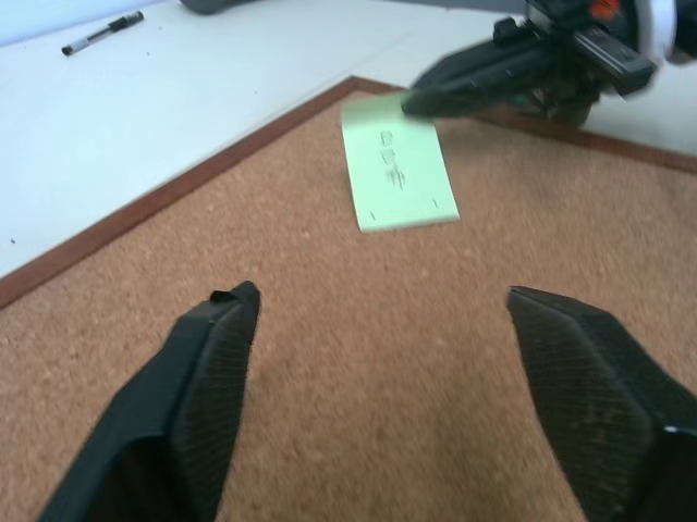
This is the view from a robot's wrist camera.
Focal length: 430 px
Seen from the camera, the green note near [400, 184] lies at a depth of 21.6 centimetres.
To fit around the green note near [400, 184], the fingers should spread 4.8 centimetres.
